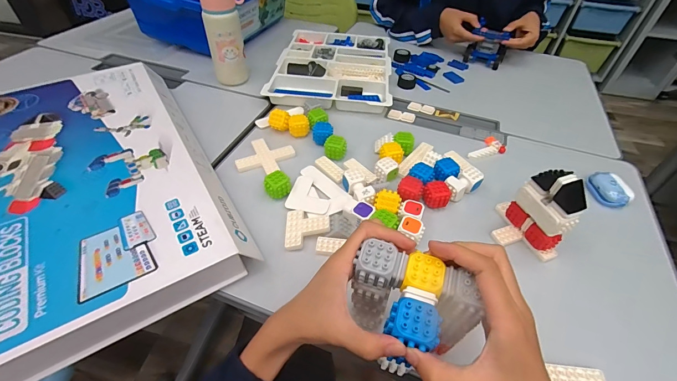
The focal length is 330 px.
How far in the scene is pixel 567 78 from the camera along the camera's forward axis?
33.84 inches

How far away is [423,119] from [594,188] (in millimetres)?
322

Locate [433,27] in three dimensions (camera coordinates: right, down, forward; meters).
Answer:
(0.271, -0.465, 0.932)

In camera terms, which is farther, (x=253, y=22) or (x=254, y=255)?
(x=253, y=22)

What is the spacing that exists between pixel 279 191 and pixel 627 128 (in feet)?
7.097

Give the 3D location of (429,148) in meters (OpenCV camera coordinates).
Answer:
(0.166, -0.078, 0.599)

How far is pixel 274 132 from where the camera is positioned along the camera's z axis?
2.074 ft

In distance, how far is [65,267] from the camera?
36.0cm

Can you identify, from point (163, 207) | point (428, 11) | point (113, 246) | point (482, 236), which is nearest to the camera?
point (113, 246)

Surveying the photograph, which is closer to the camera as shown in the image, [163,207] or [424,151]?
[163,207]

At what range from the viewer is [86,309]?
1.078ft

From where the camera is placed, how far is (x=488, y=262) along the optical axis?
24.4 cm

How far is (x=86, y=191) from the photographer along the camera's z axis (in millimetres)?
439

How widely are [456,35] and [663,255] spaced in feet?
2.188

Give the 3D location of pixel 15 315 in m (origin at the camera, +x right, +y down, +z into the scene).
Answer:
(-0.317, 0.122, 0.320)

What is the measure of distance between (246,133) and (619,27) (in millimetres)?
2357

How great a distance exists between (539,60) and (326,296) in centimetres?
98.2

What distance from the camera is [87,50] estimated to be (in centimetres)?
87.1

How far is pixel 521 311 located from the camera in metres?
0.234

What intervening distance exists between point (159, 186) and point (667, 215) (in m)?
1.809

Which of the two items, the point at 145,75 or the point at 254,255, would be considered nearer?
the point at 254,255

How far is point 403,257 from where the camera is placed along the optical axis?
27.3 centimetres

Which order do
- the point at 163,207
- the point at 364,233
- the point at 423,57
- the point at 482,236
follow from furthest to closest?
the point at 423,57, the point at 482,236, the point at 163,207, the point at 364,233
